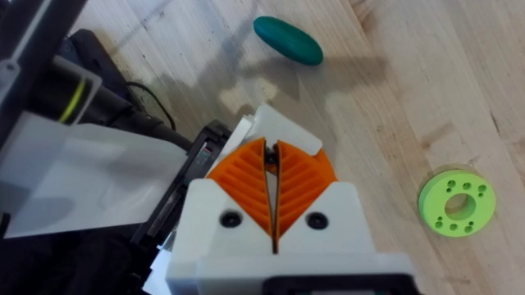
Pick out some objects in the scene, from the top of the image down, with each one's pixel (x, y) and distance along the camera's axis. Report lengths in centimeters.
dark green oval object: [293, 43], 34.0 cm
lime green ring: [479, 208], 38.0 cm

